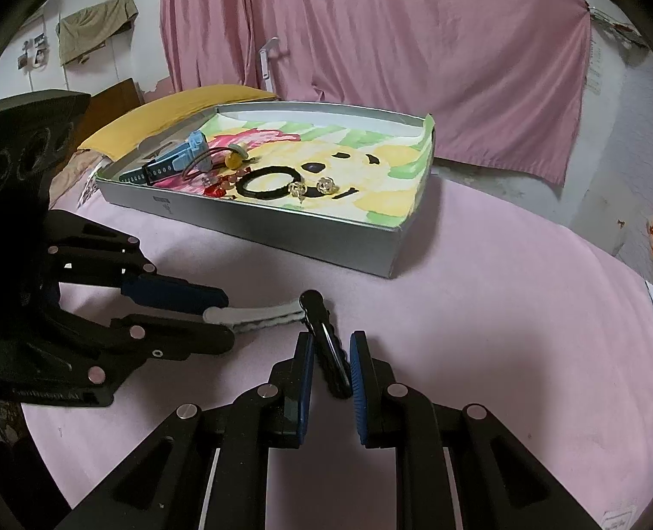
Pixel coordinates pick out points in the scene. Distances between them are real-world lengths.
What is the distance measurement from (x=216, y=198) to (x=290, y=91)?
140.0cm

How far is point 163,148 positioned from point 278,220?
0.230m

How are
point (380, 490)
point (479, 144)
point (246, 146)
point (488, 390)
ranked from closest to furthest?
point (380, 490) < point (488, 390) < point (246, 146) < point (479, 144)

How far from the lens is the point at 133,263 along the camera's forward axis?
111 mm

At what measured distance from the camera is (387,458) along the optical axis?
90mm

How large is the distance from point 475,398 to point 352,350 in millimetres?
70

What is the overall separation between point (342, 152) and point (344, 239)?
0.537 feet

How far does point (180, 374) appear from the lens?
11.6 cm

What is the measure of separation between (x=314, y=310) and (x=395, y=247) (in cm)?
5.2

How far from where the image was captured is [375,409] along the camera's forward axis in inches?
2.83

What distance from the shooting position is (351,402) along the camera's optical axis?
108mm

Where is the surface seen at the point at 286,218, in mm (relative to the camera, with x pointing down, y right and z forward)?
(-26, -22, 143)

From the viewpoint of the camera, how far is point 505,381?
0.106 metres

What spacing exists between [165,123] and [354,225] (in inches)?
26.03

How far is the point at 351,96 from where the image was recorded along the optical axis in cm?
113.3

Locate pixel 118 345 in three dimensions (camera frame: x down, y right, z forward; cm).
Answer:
(3.1, -8.1, 7.5)

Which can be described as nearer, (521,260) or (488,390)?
(488,390)

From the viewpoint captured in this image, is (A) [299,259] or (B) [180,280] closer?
(B) [180,280]

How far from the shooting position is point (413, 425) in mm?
61

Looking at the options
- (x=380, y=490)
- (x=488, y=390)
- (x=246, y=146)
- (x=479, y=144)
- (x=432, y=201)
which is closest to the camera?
(x=380, y=490)

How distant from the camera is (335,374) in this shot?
11.2cm

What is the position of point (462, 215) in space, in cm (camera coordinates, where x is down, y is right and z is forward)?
(-4.2, 11.2, 19.5)

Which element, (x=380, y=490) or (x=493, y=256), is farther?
(x=493, y=256)
